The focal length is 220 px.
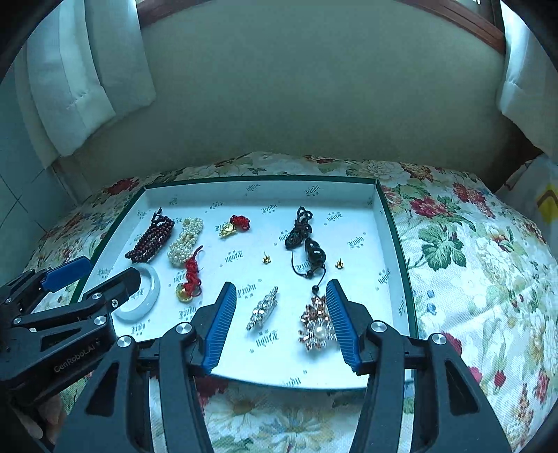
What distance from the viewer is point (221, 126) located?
1.300ft

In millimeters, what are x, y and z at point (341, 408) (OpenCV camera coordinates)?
(44, 126, 111)

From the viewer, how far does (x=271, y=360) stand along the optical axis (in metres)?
0.14

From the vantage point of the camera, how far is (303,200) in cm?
25.6

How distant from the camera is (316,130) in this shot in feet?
1.30

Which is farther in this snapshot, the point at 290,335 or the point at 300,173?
the point at 300,173

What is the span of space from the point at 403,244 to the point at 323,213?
9.9 centimetres

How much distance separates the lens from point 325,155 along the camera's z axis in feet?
1.43

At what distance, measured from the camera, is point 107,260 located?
0.679 ft

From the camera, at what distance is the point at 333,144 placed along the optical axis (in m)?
0.42

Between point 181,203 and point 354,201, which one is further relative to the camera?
point 181,203

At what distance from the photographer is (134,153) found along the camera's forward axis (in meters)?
0.42

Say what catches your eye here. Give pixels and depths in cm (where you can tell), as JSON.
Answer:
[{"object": "crystal brooch", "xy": [262, 308], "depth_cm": 16.6}, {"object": "white tray", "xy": [384, 223], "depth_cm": 20.1}, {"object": "floral cloth", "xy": [471, 265]}, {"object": "gold studs", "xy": [267, 259], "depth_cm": 20.4}, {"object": "pearl flower brooch", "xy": [316, 328], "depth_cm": 14.0}]

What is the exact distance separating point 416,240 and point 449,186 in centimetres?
20.7

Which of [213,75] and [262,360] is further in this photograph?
[213,75]

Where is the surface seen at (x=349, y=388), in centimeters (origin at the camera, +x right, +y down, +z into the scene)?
(4.2, 9.4, 10.0)

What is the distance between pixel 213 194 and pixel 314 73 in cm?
28.8

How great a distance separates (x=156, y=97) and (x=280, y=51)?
27.5 centimetres
